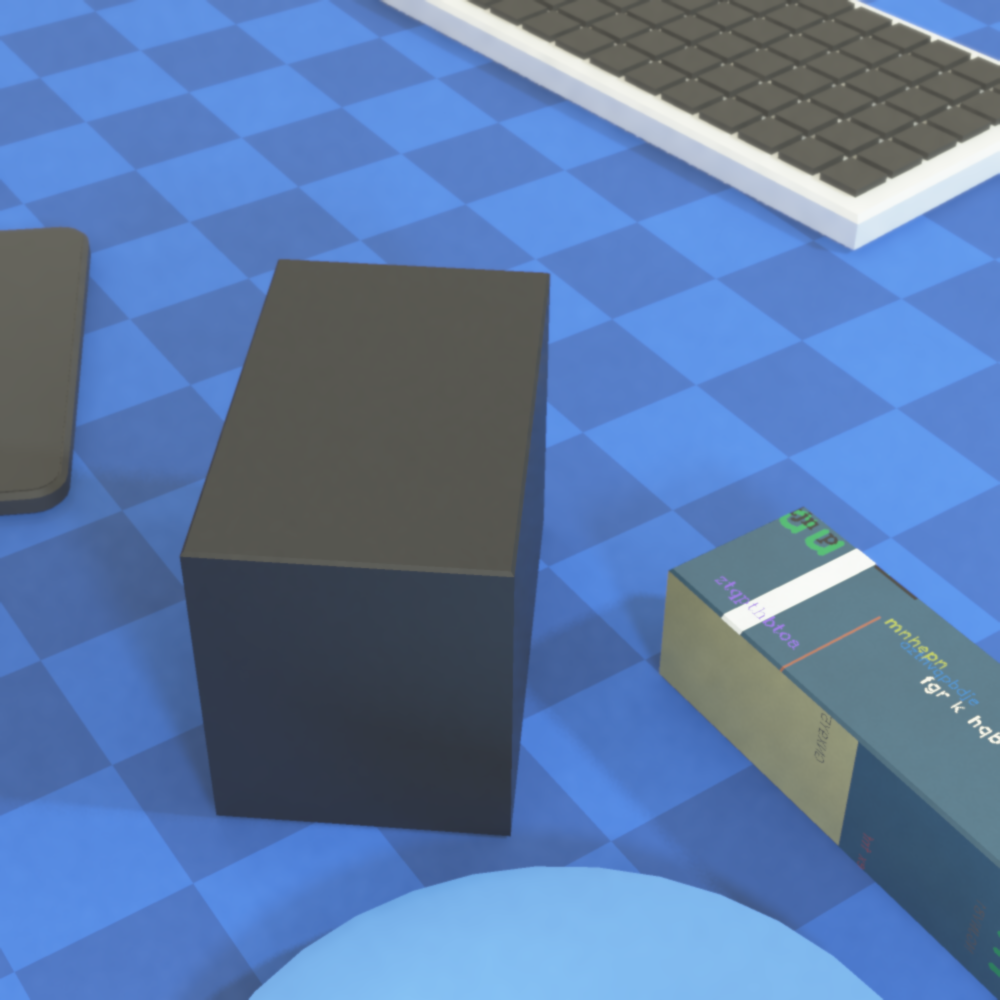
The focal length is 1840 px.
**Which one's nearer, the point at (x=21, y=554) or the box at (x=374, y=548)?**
The box at (x=374, y=548)

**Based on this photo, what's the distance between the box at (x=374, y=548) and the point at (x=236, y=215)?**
28.6 cm

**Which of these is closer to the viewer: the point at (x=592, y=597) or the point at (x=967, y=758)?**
The point at (x=967, y=758)

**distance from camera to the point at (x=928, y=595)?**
48.6 cm

